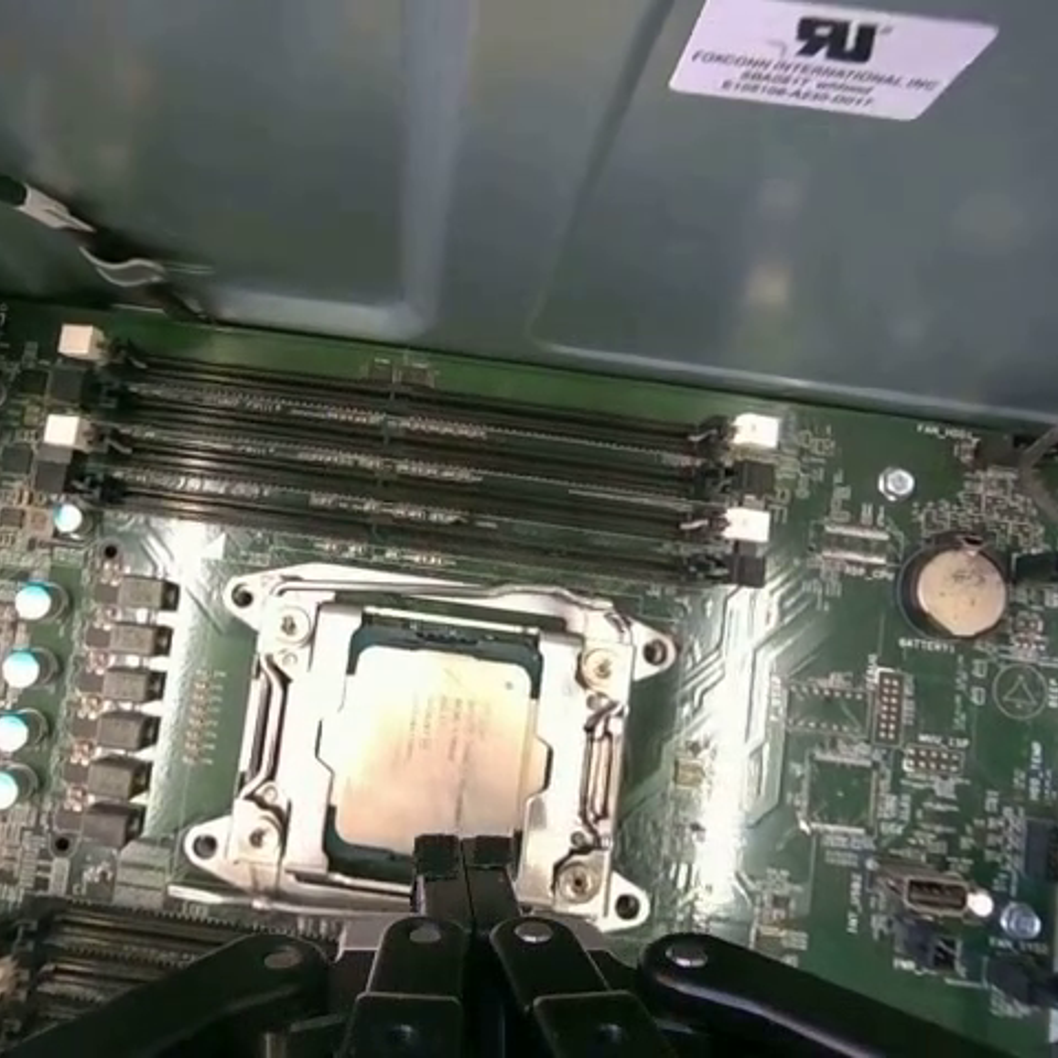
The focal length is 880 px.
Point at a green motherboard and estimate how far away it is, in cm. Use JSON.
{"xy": [805, 726], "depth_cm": 19.7}
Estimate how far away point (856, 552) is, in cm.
20.1
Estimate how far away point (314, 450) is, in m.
0.203
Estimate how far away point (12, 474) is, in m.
0.203
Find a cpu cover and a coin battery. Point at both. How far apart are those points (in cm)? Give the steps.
Cpu cover: pixel (607, 750), depth ≈ 19.1 cm
Coin battery: pixel (955, 587), depth ≈ 19.5 cm
Gap in the image plane ≈ 8.7 cm
Depth gap = 19.5 - 19.1 = 0.4 cm
Distance = √(gap in the image plane² + depth gap²) = √(8.7² + 0.4²) = 8.7 cm
